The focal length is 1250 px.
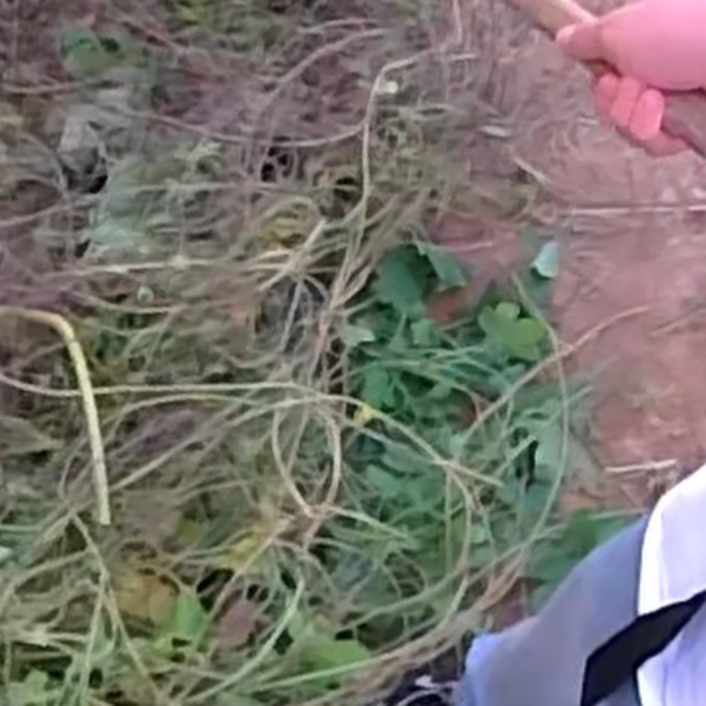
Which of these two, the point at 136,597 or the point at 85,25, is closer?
the point at 136,597

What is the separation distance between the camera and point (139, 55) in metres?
1.463

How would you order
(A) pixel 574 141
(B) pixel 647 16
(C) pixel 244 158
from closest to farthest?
1. (B) pixel 647 16
2. (C) pixel 244 158
3. (A) pixel 574 141

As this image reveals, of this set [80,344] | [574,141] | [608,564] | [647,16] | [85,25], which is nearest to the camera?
[647,16]

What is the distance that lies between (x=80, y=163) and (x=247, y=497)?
0.410 meters

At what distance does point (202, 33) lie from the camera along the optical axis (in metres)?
1.529

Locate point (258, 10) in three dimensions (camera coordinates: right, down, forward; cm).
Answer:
(-11.7, -42.4, 152.8)

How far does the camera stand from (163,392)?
1.178m

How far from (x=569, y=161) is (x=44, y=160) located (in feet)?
2.241

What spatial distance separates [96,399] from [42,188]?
33.6cm

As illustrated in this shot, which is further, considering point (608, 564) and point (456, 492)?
point (456, 492)

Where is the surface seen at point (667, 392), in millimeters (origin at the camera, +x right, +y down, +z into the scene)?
(390, 50, 1528)

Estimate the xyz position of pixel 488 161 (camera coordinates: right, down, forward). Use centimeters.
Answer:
(17.9, -25.4, 163.4)

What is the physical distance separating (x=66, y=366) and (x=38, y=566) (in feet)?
0.606

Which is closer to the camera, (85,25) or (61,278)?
(61,278)

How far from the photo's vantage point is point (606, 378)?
1509mm

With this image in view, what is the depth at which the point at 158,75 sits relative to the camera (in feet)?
4.791

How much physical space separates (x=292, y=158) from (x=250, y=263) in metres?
0.236

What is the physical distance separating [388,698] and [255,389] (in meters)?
0.349

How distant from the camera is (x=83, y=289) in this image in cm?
118.9

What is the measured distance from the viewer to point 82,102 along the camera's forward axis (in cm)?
144.3

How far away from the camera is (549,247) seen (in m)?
1.587

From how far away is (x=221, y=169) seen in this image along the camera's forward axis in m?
1.287
